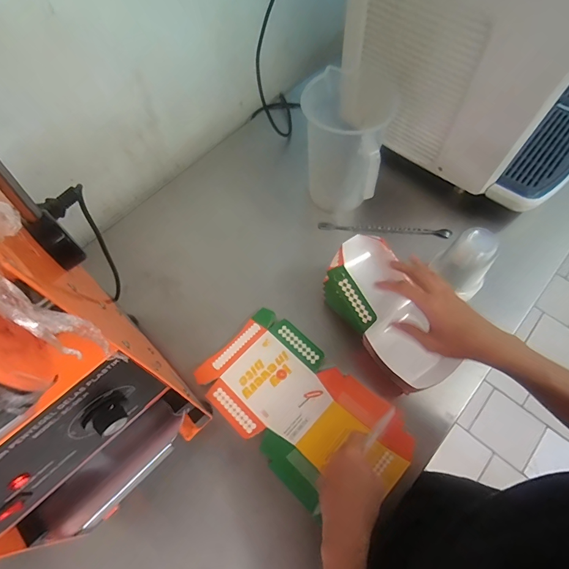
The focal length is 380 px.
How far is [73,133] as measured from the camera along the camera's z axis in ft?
2.046

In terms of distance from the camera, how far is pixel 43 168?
0.611 metres

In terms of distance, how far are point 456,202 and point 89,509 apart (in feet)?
2.653

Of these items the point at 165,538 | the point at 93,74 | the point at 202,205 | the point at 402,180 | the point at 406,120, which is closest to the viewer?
the point at 165,538

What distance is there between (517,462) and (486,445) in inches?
3.94

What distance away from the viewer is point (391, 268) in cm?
50.4

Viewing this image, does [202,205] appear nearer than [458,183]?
No

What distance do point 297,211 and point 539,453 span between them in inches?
43.72

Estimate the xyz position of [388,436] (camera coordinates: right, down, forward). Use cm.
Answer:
(15.3, 22.3, 55.8)

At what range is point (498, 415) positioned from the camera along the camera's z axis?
132.9 centimetres

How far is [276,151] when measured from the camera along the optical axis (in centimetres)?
88.8

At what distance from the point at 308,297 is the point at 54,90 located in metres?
0.526

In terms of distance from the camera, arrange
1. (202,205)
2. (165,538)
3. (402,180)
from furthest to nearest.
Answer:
(202,205) → (402,180) → (165,538)

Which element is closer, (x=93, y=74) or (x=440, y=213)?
(x=93, y=74)

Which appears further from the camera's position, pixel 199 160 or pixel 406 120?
pixel 199 160

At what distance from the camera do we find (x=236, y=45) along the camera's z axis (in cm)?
82.3

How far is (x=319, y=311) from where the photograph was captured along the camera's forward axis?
720mm

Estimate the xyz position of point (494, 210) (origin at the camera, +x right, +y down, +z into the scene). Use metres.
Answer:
(0.419, -0.149, 0.760)

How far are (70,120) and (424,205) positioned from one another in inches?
27.38

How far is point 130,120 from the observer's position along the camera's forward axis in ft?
2.272

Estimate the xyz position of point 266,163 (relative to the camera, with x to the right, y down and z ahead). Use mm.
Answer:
(-43, -289, 908)

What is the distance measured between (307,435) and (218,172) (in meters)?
0.633

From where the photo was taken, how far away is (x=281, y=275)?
0.759m
